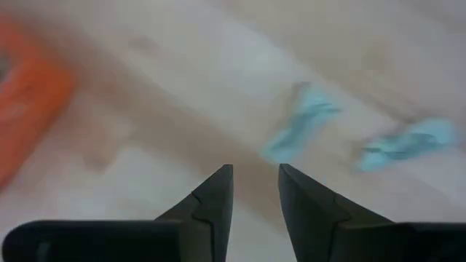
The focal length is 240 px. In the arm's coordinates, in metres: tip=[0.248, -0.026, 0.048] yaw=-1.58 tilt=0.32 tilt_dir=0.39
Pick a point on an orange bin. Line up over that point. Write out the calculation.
Orange bin: at (36, 78)
Spot straight below the gripper: (259, 152)
Offset right in the image ≈ -0.129 m
Offset up in the image ≈ 0.048 m
Image right, in the arm's axes = (cos(yaw), sin(yaw)) = (cos(-1.58), sin(-1.58)) = (-0.009, -1.000)
Image up, in the arm's axes = (-sin(yaw), cos(yaw)) = (1.000, -0.009)
Move = offset right × image right + offset up × image up = -0.129 × (-0.009, -1.000) + 0.048 × (1.000, -0.009) = (0.049, 0.129) m
Goal = tip + move = (0.248, -0.026) + (0.049, 0.129) = (0.297, 0.103) m
Length of the move = √(0.049² + 0.129²) = 0.138 m
Lined up before moving (within 0.02 m)? 0.138 ≥ 0.02, so no
